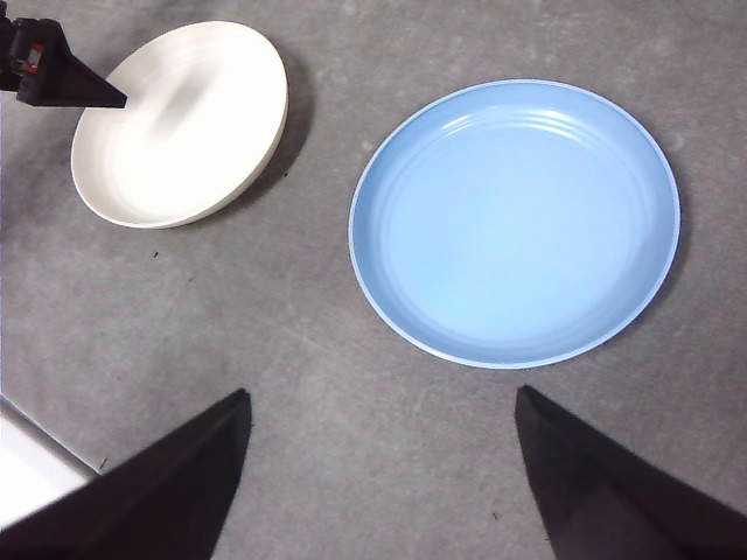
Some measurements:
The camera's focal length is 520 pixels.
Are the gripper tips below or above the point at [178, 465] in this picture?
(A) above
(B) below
(A)
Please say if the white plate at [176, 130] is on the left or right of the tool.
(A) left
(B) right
(A)
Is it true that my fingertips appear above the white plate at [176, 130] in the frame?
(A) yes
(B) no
(B)
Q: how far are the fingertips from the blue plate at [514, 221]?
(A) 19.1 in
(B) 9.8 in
(B)
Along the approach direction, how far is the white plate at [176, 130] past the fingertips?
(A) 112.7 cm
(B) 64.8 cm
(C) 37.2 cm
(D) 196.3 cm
(C)
